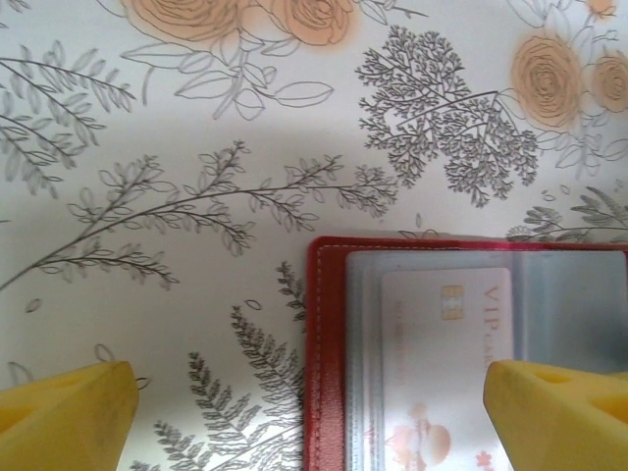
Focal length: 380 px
Give me the depth of the white card seen at (432,353).
13.1 centimetres
Give the depth of point (461,411) relative to the camera.
13.0 centimetres
Taking point (47,26) as the reference, how far behind it is point (422,257) in depth?
3.1 centimetres
Checking: how far is point (461,411) from point (47,26)?
17.3 centimetres
Say the depth of point (8,317).
9.8 centimetres
